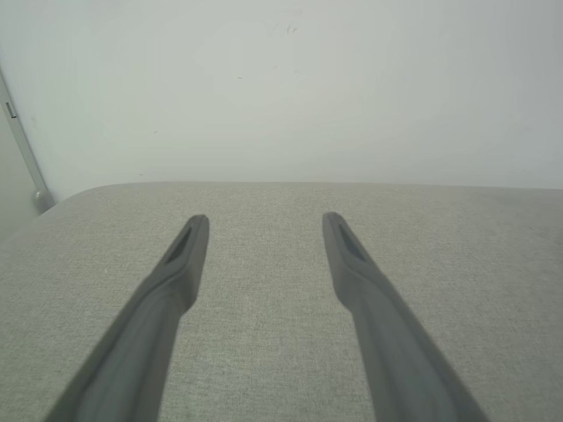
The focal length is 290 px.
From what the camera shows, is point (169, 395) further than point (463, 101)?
No

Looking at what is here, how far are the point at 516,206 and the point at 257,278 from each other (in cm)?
41.3

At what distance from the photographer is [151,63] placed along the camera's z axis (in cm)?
60.8

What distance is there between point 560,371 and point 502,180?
24.76 inches

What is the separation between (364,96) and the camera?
62.0 cm

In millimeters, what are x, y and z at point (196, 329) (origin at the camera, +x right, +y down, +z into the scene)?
(-72, 101, 245)

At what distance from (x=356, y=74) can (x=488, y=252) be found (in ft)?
1.45

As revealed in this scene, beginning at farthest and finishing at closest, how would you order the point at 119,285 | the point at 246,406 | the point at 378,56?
the point at 378,56 > the point at 119,285 > the point at 246,406

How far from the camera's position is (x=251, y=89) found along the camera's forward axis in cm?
62.6

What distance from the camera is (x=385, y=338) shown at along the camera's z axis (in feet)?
0.21

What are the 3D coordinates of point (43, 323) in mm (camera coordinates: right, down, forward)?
(-214, 102, 249)

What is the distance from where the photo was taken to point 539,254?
0.32 m

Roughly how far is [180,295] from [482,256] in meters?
0.35

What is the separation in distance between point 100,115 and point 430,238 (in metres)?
0.75

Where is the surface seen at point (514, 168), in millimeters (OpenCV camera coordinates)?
(570, -104, 684)

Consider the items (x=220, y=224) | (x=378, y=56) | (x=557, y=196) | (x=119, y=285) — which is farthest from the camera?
(x=378, y=56)

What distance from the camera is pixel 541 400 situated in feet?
0.65

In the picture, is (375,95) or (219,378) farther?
(375,95)

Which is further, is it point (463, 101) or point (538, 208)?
point (463, 101)

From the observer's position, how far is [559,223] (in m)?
0.39

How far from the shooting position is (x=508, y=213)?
0.41 m

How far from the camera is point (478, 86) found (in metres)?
0.60

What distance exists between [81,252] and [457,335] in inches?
15.88
